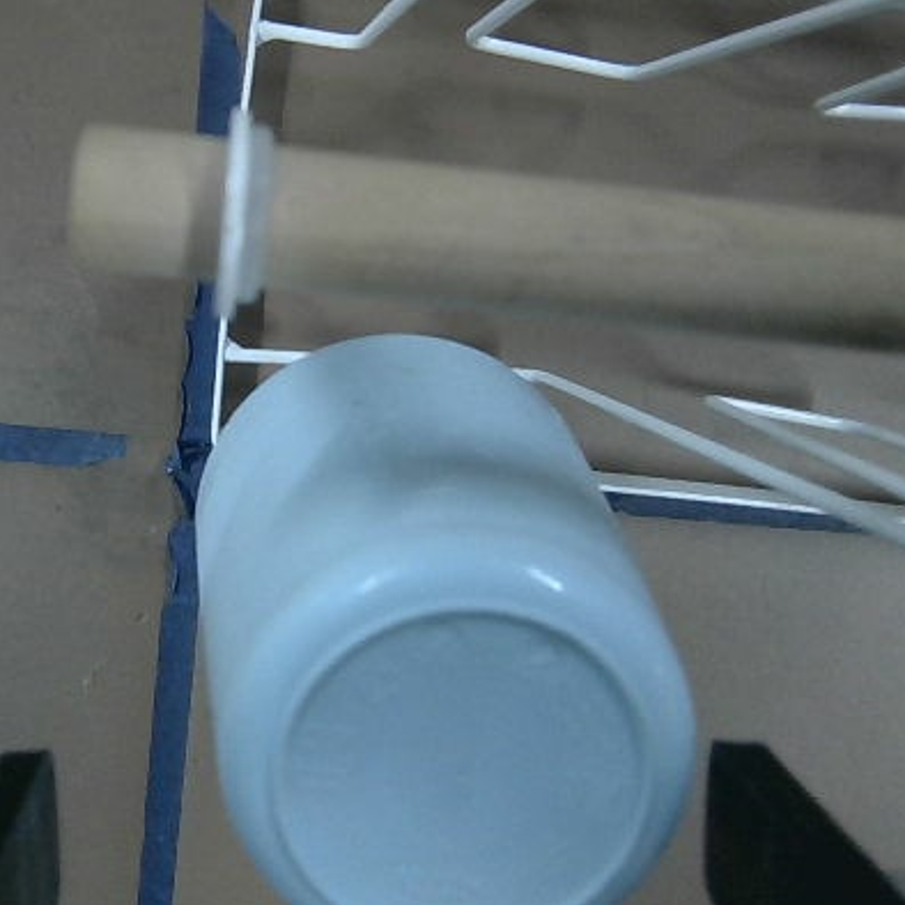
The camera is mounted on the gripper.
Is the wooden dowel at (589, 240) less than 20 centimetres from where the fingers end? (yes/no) yes
